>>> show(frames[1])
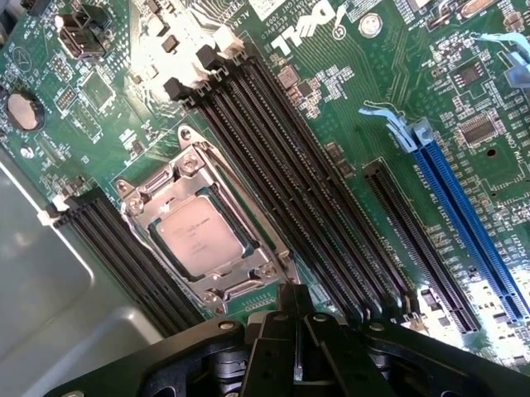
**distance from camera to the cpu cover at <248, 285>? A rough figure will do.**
18 cm

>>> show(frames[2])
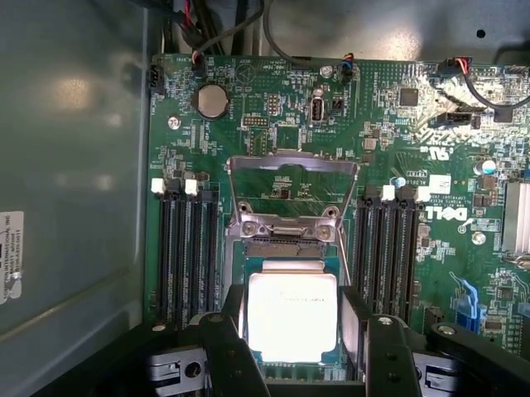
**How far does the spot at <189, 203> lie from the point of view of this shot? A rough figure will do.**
20 cm

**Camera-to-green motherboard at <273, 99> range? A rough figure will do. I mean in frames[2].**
20 cm

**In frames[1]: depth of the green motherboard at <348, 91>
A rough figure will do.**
13 cm

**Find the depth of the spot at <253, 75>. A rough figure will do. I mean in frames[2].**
20 cm

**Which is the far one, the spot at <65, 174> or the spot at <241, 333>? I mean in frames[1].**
the spot at <65, 174>

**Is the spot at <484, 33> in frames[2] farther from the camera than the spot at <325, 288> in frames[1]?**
yes

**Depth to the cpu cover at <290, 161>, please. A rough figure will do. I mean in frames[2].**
15 cm

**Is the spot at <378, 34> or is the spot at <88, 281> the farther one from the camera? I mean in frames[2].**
the spot at <378, 34>

